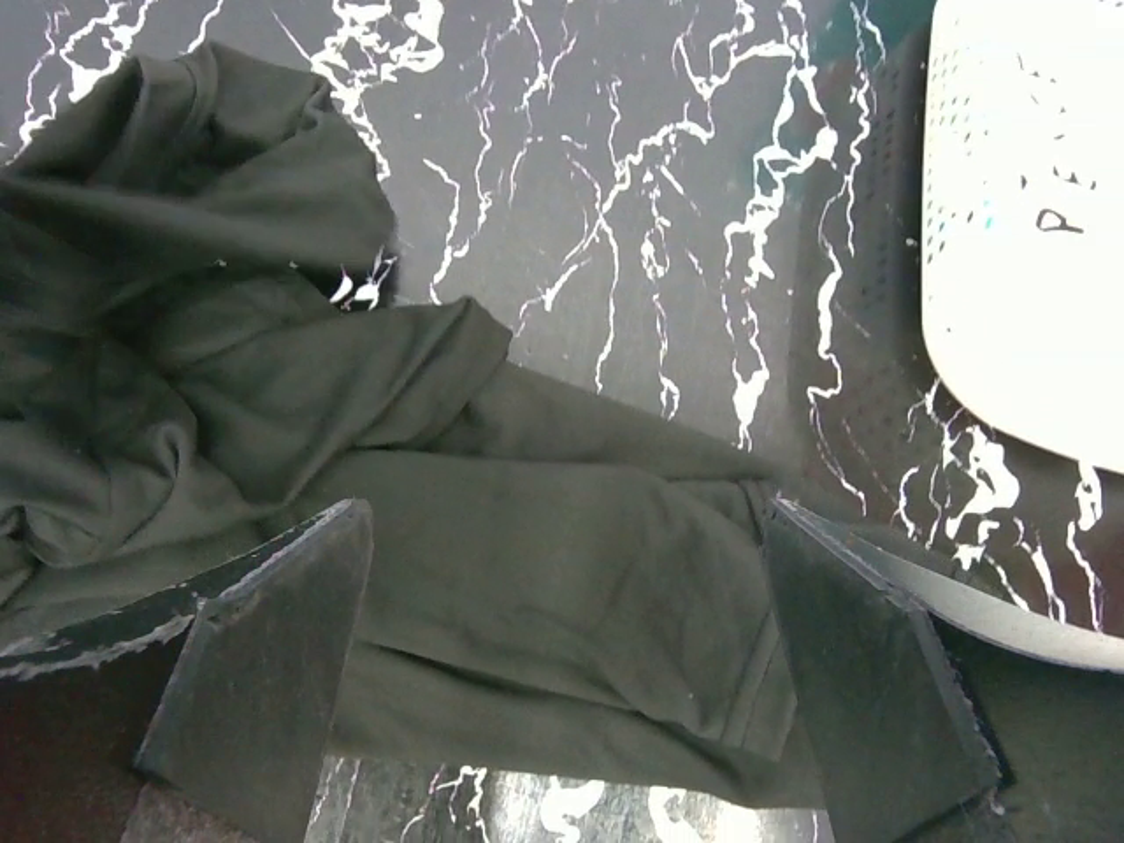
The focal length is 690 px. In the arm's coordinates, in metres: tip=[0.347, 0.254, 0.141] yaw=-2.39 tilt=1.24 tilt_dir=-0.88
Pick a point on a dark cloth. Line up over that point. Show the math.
Dark cloth: pixel (568, 622)
Going straight down, the gripper lands at: (518, 589)
Offset right in the image ≈ 0.019 m
Offset up in the image ≈ -0.011 m
Image right, in the arm's axes = (cos(yaw), sin(yaw)) = (cos(-2.39), sin(-2.39)) = (-0.731, -0.683)
Image up, in the arm's axes = (-sin(yaw), cos(yaw)) = (0.683, -0.731)
Move = offset right × image right + offset up × image up = 0.019 × (-0.731, -0.683) + (-0.011) × (0.683, -0.731) = (-0.021, -0.005) m
Goal = tip + move = (0.347, 0.254) + (-0.021, -0.005) = (0.326, 0.249) m
Distance to move = √((-0.021)² + (-0.005)²) = 0.022 m
Lined up before moving (within 0.02 m)? 0.022 ≥ 0.02, so no
